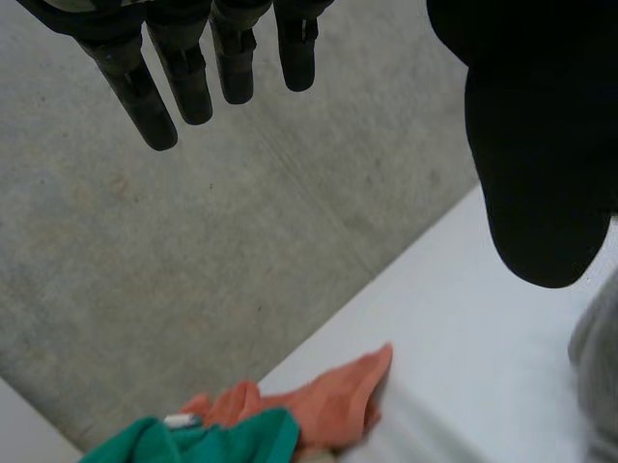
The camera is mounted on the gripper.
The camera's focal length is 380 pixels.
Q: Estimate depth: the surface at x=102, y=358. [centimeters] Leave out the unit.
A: 61.6
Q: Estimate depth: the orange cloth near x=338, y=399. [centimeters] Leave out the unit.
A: 37.7
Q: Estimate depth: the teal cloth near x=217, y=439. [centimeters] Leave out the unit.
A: 34.2
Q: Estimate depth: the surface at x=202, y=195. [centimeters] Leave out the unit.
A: 64.7
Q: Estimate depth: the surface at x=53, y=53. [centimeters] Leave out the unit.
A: 58.8
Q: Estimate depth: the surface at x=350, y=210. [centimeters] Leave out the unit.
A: 71.0
